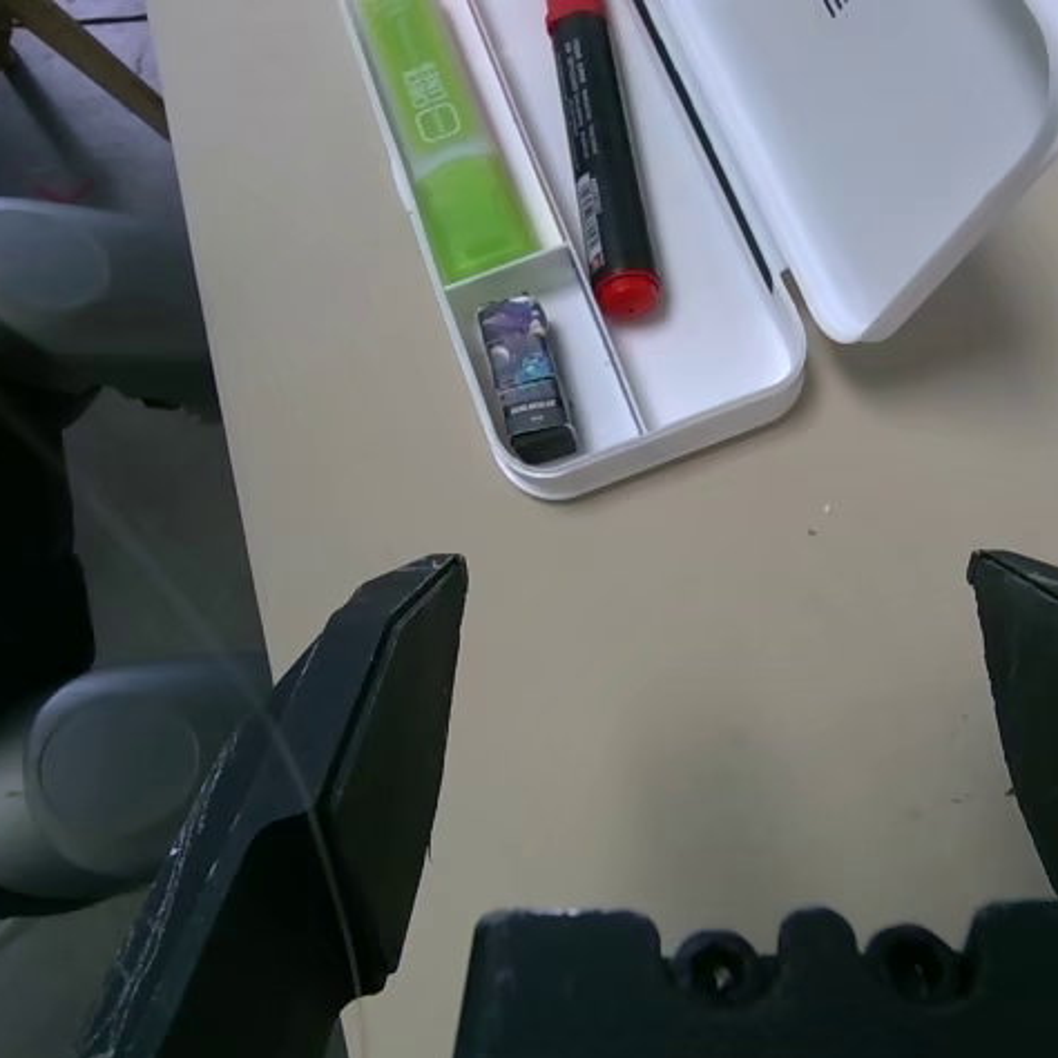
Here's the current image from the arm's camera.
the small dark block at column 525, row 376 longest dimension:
4.5 centimeters
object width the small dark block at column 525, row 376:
1.7 centimeters
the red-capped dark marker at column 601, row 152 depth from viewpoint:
24.2 centimeters
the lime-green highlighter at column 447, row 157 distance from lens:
24.8 centimeters
